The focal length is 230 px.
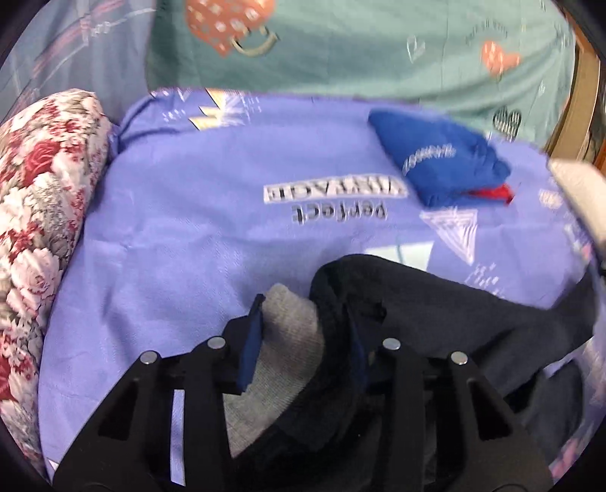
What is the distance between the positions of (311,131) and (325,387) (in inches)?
12.49

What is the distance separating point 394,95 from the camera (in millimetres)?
373

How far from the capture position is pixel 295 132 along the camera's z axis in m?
0.310

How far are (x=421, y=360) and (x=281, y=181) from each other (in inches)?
9.20

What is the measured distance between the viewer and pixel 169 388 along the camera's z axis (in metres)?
0.061

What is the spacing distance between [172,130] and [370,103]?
350 mm

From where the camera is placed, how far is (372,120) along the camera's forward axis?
351 millimetres

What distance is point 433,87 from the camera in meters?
0.351

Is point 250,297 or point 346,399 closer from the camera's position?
point 346,399

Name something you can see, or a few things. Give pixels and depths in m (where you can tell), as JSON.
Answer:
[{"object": "purple printed bed sheet", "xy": [197, 235], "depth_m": 0.220}, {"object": "teal quilt", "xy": [360, 49], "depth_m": 0.304}, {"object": "floral pillow", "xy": [34, 211]}]

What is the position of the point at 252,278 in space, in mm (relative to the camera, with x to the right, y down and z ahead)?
(-45, 33, 203)

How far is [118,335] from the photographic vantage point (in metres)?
0.155

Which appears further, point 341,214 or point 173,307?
point 341,214

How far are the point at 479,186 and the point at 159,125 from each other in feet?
1.602

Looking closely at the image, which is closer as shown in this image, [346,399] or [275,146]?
[346,399]

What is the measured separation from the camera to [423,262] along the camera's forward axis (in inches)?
8.99

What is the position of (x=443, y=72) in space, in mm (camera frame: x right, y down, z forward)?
(292, -352, 321)

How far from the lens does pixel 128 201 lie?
0.788ft
